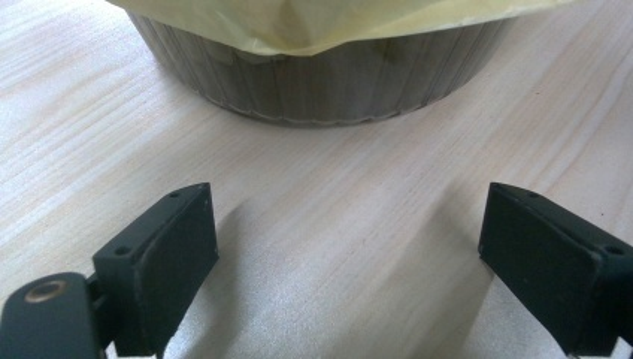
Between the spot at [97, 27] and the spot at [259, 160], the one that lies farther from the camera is the spot at [97, 27].
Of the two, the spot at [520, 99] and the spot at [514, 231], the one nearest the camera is the spot at [514, 231].
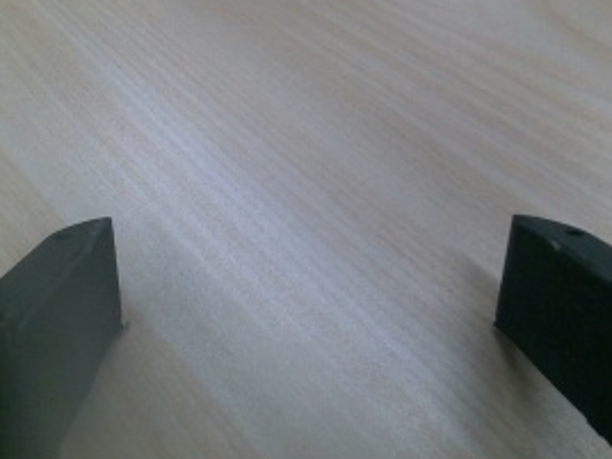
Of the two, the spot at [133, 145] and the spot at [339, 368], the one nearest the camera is the spot at [339, 368].
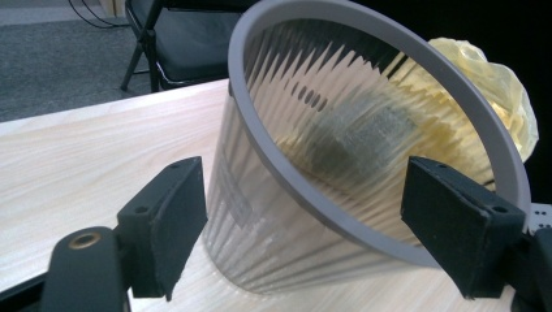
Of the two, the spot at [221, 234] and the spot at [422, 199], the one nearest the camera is the spot at [422, 199].
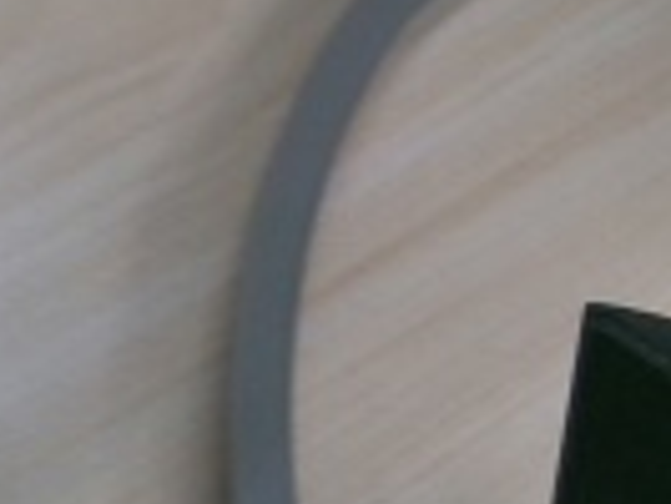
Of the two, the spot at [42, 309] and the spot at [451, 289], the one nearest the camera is the spot at [42, 309].
